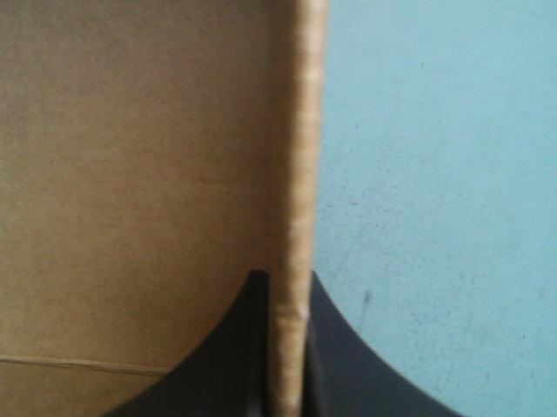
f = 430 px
ok so point (406,385) and point (489,49), which one is further away from the camera in this shot point (489,49)
Which object has the greater depth, point (480,346) or point (540,19)? point (540,19)
farther from camera: point (318,294) than point (508,221)? no
What's the camera depth reading for point (472,174), in millimeters? Just the number. 378
Please compute the straight-line distance between point (318,294) and point (540,19). Use millimeters. Just the number. 438
Find the real distance, not the image one, between point (489,49) and point (406,385). Use millimeters. Just the number. 412
